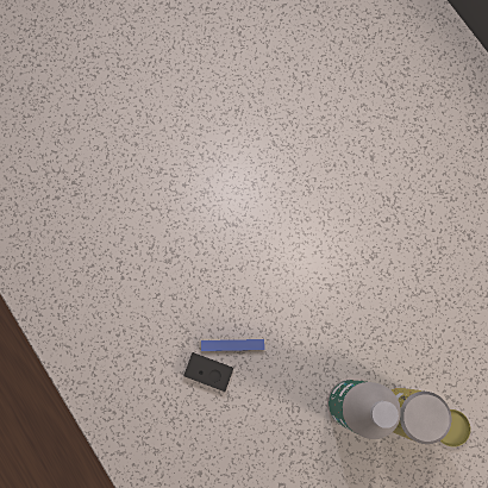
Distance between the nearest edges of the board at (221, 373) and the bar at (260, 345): 0.006 metres
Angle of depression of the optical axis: 80°
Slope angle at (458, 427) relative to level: 1°
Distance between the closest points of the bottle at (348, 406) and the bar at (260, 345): 0.113 metres
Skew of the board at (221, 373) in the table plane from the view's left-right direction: 20°
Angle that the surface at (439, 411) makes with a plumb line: 88°
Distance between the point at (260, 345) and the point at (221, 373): 0.068 metres
